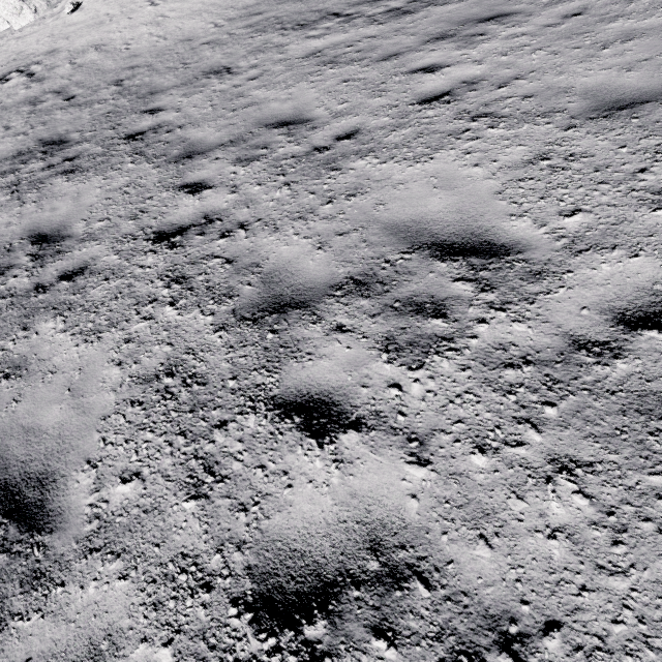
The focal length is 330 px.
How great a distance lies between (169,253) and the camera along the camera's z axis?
13.2ft

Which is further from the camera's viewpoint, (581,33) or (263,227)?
(581,33)

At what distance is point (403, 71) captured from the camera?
5.46 metres

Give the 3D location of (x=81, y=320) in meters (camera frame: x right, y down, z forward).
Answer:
(-2.76, -0.12, 3.65)

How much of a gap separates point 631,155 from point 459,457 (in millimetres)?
3232

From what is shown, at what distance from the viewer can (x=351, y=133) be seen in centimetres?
471

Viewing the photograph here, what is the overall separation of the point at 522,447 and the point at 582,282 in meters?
1.38

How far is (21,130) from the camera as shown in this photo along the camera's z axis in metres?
8.28

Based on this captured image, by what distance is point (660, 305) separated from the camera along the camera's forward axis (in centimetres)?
222

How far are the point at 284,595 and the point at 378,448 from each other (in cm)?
94

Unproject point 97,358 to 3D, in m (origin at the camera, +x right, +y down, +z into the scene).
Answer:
(-2.28, 0.27, 3.24)

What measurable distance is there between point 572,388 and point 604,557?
90cm

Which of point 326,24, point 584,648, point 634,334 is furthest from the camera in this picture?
point 326,24

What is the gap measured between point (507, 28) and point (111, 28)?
45.5 ft

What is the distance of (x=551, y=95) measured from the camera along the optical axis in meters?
3.93

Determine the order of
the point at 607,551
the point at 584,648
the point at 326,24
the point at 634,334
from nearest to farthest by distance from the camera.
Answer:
the point at 584,648
the point at 607,551
the point at 634,334
the point at 326,24

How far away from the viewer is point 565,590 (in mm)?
1574

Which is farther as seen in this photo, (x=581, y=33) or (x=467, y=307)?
(x=581, y=33)

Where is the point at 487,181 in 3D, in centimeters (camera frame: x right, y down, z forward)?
(159, -151, 335)

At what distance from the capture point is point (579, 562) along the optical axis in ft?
5.31

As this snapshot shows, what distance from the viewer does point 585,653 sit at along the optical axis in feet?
4.75

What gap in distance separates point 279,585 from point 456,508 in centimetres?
108
